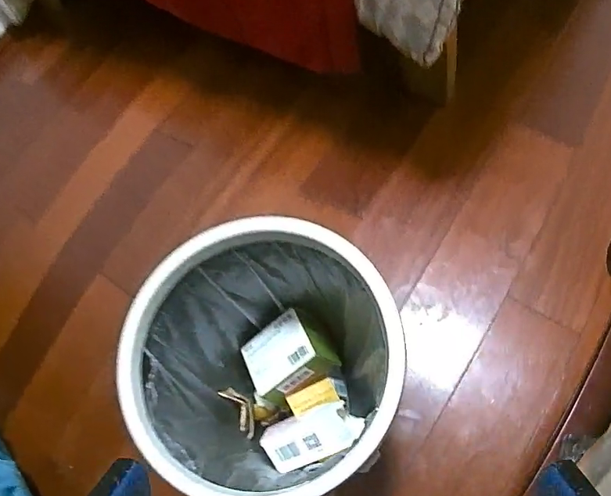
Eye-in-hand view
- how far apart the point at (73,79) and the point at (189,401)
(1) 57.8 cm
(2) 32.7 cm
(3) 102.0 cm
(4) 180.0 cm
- 3
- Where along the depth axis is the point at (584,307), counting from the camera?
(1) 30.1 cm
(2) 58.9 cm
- 2
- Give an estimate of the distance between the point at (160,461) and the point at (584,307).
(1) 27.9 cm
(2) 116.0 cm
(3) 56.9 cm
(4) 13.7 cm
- 3
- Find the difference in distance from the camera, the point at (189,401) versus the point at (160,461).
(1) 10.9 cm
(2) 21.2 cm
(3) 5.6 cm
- 1
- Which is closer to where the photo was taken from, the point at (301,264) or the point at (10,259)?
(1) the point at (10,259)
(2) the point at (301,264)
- 2
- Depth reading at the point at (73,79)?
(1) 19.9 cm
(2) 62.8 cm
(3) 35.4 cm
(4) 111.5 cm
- 4
